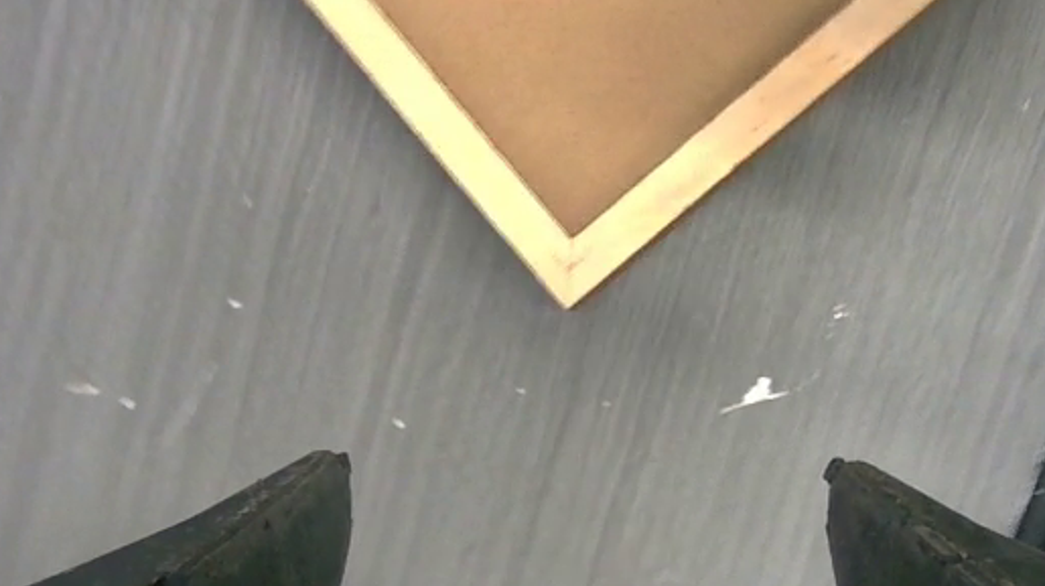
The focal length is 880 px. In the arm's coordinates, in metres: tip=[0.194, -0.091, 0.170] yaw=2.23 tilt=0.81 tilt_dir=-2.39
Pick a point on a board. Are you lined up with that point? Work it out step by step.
Board: at (615, 23)
Going straight down, the gripper lands at: (634, 389)
Gap right in the picture: about -0.006 m
Gap up in the picture: about 0.123 m
Picture right, in the arm's axes = (cos(yaw), sin(yaw)) = (cos(2.23), sin(2.23)) = (-0.612, 0.790)
Picture up, in the arm's axes = (-sin(yaw), cos(yaw)) = (-0.790, -0.612)
Move = gap right * picture right + gap up * picture up = -0.006 * (-0.612, 0.790) + 0.123 * (-0.790, -0.612) = (-0.093, -0.080) m
New position = tip + move = (0.194, -0.091) + (-0.093, -0.080) = (0.101, -0.171) m
Distance to move = sqrt((-0.093)^2 + (-0.080)^2) = 0.123 m
Lined up (within 0.02 m)? 0.123 >= 0.02, so no
